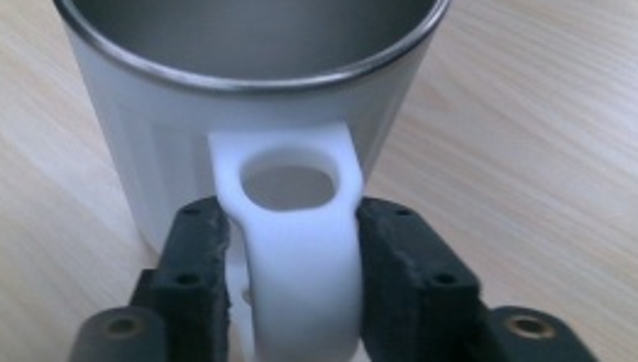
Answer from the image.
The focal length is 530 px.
[request] Is the handle seen at (292, 248) less than 0.2 m from the camera? Answer in JSON.
[reply] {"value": true}
[request] Where along the depth axis is the point at (387, 287), counting from the camera (m)? Answer in JSON.
[reply] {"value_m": 0.084}
[request] What distance separates the point at (59, 103) from the camera (m)? Answer in JSON.
[reply] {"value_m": 0.211}
[request] Tell me by how much the point at (433, 42) is farther from the camera than the point at (20, 177). (in m) Answer in JSON.
[reply] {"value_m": 0.069}
[request] What depth would a depth sensor at the camera report for the point at (18, 103) (m)? Answer in JSON.
[reply] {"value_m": 0.209}
[request] What distance is there between the point at (443, 96) and the point at (20, 177) (m)? Answer in JSON.
[reply] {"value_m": 0.177}
[request] The point at (443, 96) vs the point at (363, 306), which is nearer the lens? Answer in JSON.
[reply] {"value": "point at (363, 306)"}
